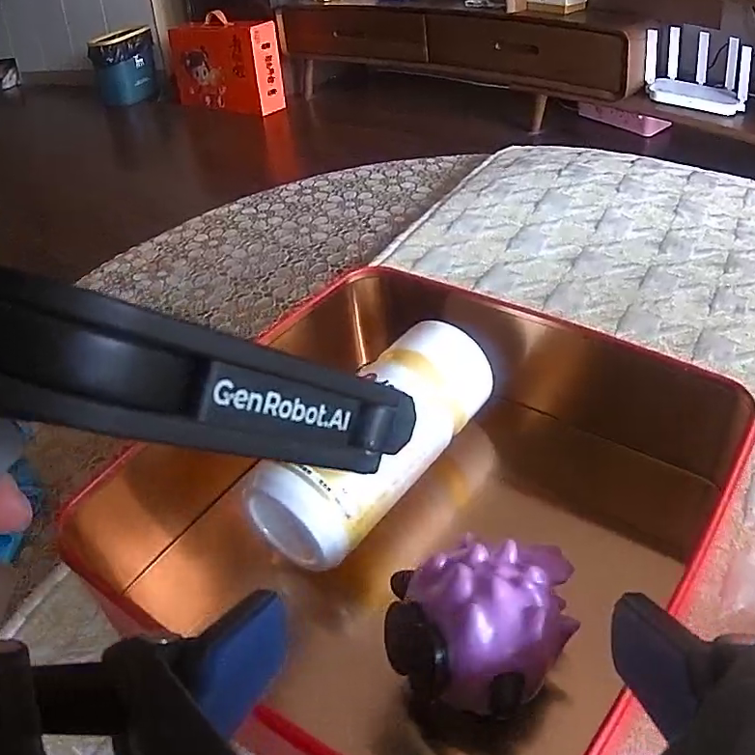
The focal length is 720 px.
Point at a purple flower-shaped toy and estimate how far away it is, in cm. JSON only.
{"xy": [480, 625], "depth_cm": 19.3}
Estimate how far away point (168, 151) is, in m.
1.939
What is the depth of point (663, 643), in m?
0.104
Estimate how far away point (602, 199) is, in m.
0.458
